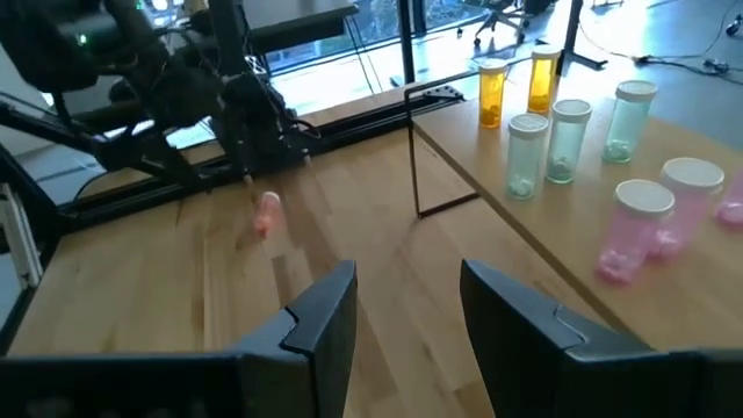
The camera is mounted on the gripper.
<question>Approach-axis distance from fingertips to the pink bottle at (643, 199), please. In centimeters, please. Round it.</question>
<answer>8 cm.</answer>
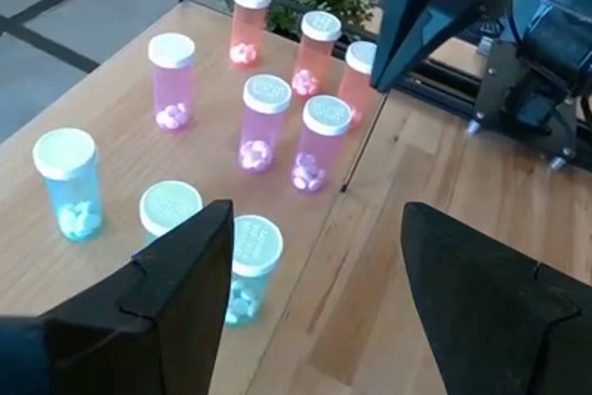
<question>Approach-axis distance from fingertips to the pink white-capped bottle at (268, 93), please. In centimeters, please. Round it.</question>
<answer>17 cm.</answer>
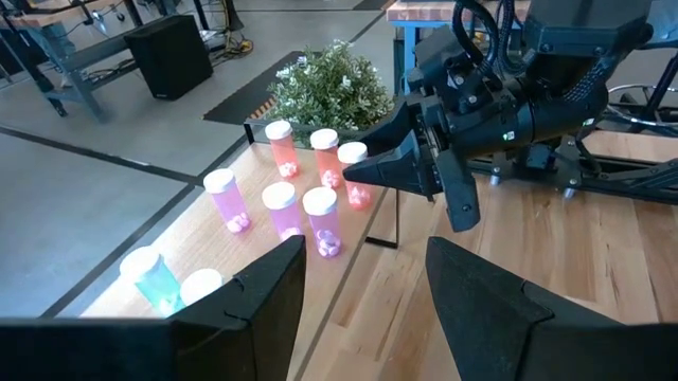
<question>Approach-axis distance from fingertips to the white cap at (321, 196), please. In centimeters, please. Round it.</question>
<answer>16 cm.</answer>
